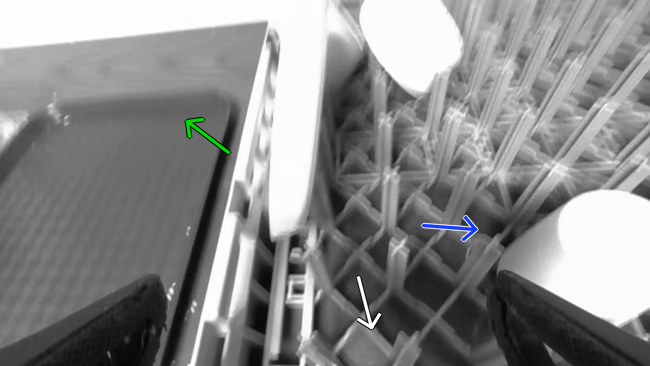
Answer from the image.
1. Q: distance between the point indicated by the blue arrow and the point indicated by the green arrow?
35.7 cm
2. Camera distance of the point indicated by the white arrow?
25.2 cm
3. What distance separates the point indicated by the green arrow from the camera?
42.4 cm
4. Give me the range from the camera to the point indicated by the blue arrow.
28.6 cm
